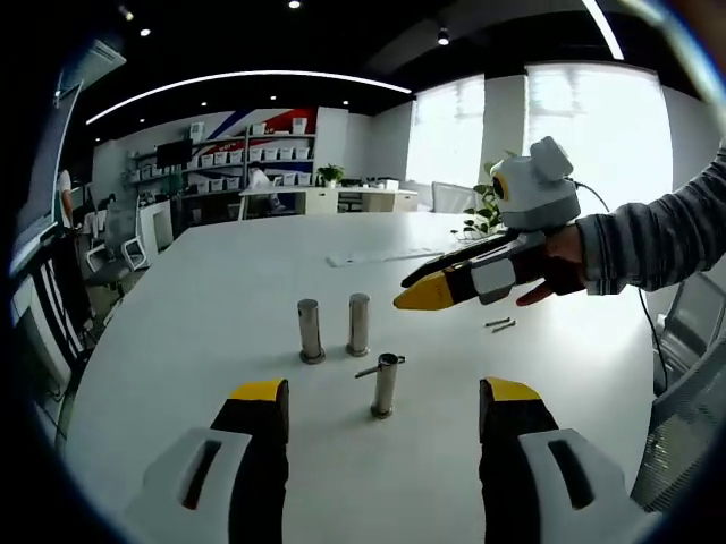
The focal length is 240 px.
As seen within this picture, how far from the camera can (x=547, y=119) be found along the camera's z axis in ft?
5.651

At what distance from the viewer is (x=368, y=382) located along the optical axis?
21.2 centimetres

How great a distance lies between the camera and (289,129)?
437.7 centimetres

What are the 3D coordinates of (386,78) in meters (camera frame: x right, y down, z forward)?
(0.147, -3.730, 3.379)

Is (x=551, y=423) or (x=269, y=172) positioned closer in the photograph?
(x=551, y=423)

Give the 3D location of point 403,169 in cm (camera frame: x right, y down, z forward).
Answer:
(48.7, -210.6, 436.4)

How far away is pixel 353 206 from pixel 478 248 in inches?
172.44

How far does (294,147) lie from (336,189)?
8.561 feet

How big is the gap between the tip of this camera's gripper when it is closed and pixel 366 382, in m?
0.106

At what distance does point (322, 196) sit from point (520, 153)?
7.980ft

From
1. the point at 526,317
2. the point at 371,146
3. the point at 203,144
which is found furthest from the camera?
the point at 371,146

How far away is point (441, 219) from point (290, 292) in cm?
95.8

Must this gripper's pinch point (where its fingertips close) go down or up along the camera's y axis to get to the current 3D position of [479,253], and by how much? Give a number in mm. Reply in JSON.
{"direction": "up", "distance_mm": 81}

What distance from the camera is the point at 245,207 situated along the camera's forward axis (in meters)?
3.013

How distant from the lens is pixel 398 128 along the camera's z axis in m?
4.283

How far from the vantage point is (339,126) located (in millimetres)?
4736

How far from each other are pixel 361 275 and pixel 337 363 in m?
0.223

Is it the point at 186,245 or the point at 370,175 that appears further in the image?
the point at 370,175

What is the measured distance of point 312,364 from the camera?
8.88 inches

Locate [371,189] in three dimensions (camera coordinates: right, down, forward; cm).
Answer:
(-9.7, -123.6, 325.7)

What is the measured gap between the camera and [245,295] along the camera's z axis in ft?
1.093

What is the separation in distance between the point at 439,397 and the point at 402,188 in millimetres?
4699

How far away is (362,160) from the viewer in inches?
210.04

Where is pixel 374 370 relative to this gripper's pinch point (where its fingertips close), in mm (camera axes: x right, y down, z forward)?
(-6, 5, 40)

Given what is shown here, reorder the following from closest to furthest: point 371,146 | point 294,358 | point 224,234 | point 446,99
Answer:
1. point 294,358
2. point 224,234
3. point 446,99
4. point 371,146

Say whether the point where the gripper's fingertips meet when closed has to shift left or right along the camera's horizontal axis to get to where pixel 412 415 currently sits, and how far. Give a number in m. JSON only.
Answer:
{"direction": "right", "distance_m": 0.025}

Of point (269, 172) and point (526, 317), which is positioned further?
point (269, 172)
